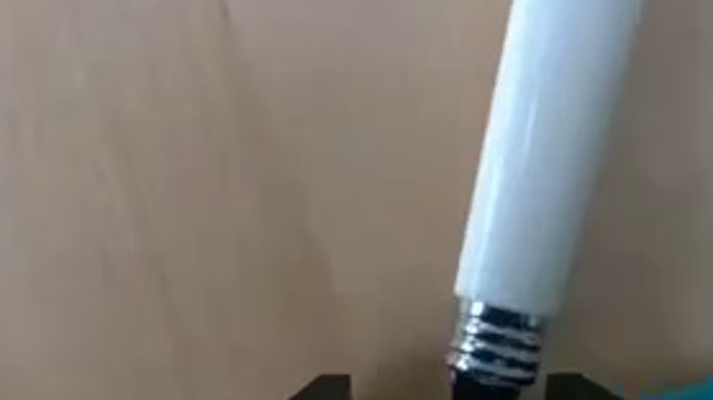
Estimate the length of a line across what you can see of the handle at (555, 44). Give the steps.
Actual size ≈ 1.5 cm
Edge pixels: (509, 33), (626, 61)
Size in the image = √((626 - 509)² + (61 - 33)²) = 120 px
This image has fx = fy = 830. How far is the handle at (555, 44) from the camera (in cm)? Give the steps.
Depth = focal length × actual size / size in the image = 830 × 1.5 / 120 = 10.4 cm
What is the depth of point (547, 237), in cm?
10.2
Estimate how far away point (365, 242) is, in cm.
11.2
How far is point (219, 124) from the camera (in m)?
0.108
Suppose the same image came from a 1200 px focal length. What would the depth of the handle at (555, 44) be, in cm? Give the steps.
Depth = focal length × actual size / size in the image = 1200 × 1.5 / 120 = 15.0 cm
